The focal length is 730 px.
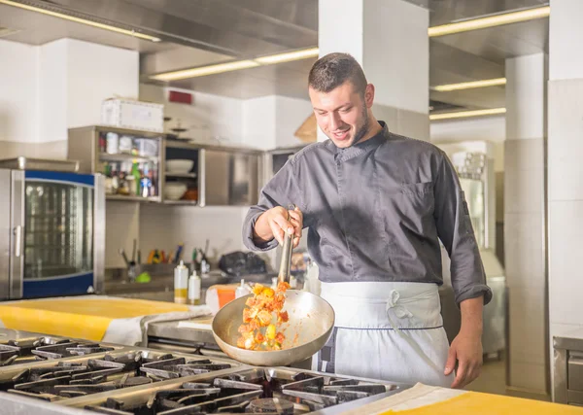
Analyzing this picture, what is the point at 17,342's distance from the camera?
7.49 feet

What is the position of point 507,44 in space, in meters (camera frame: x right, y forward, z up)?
(1.74, 5.88, 1.32)

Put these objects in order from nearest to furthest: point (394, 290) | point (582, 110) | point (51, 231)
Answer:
point (394, 290)
point (582, 110)
point (51, 231)

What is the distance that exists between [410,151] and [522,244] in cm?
439

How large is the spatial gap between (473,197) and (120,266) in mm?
3429

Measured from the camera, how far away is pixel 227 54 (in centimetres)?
598

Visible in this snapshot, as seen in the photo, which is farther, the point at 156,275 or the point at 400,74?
the point at 156,275

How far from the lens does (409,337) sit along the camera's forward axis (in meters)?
2.18

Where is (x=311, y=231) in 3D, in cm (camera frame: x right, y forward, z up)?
(7, 239, -8)

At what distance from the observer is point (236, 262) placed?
7227 millimetres

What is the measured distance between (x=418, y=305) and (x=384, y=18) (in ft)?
8.04

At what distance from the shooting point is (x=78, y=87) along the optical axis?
605cm

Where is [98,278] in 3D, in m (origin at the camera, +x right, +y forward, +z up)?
(-1.50, 5.68, -0.55)

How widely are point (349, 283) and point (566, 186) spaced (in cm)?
208

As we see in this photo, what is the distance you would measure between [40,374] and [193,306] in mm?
1699

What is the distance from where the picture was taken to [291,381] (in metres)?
1.74

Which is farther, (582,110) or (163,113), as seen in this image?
(163,113)

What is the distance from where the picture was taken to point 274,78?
708cm

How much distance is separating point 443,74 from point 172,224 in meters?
3.10

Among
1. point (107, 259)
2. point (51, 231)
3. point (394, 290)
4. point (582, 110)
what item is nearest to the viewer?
point (394, 290)

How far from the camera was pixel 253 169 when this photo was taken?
7.94m

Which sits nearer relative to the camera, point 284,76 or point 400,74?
point 400,74

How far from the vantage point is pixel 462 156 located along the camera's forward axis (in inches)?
285
